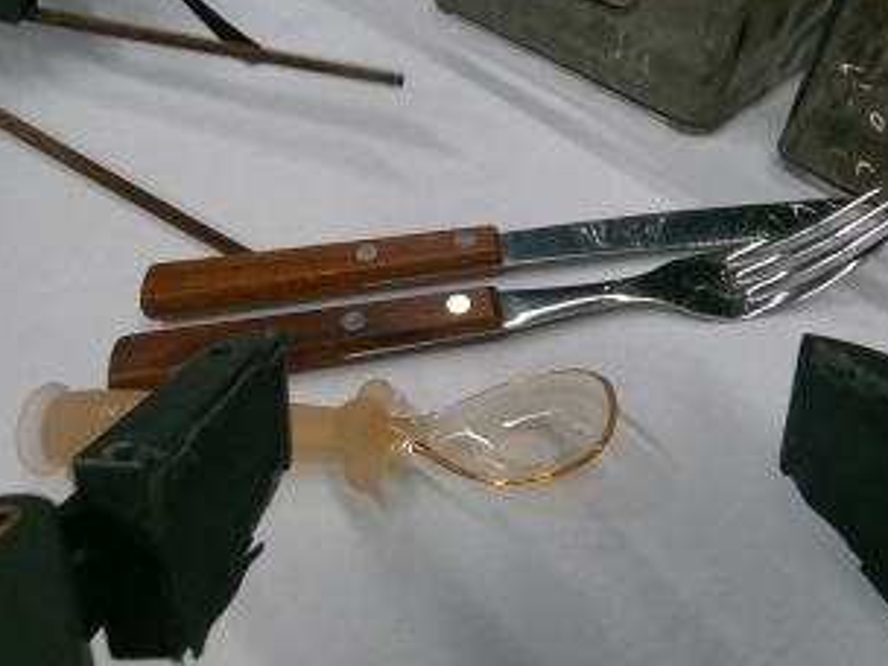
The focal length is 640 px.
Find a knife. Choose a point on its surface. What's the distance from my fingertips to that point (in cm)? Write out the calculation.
Where the fingertips would meet: pixel (523, 352), depth ≈ 11.2 cm
Knife: pixel (439, 258), depth ≈ 17.1 cm
Forward = object depth - fingertip depth = 17.1 - 11.2 = 5.9 cm
Right of the fingertips ≈ -1.8 cm
Down from the fingertips ≈ -2.2 cm
Straight-line distance = √(forward² + right² + down²) = √(5.9² + (-1.8)² + (-2.2)²) = 6.5 cm
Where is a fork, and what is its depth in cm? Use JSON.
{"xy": [512, 308], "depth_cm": 16.2}
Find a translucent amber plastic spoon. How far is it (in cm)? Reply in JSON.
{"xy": [439, 422], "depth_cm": 14.4}
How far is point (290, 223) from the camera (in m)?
0.20
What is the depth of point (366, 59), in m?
0.26
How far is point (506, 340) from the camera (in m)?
0.16
